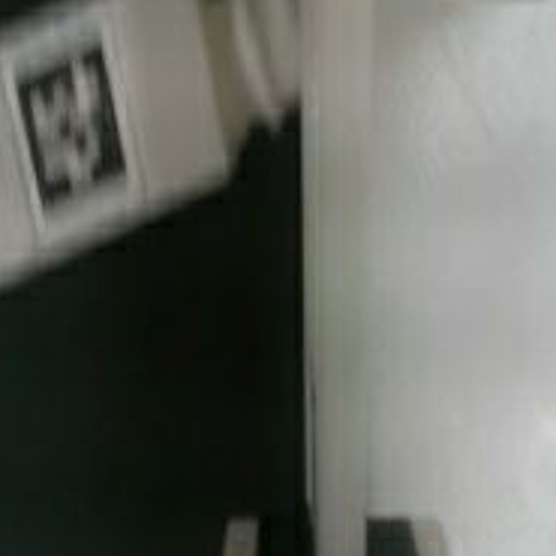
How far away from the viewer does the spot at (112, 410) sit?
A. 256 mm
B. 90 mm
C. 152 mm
C
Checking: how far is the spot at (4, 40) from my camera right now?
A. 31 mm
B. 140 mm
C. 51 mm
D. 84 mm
B
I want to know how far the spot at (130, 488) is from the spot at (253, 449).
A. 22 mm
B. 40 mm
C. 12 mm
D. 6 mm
B
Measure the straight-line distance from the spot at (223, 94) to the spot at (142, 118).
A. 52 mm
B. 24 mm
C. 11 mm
B
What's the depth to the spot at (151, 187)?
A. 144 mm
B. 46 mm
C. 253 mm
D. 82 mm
A
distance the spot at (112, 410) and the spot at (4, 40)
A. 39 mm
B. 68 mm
B
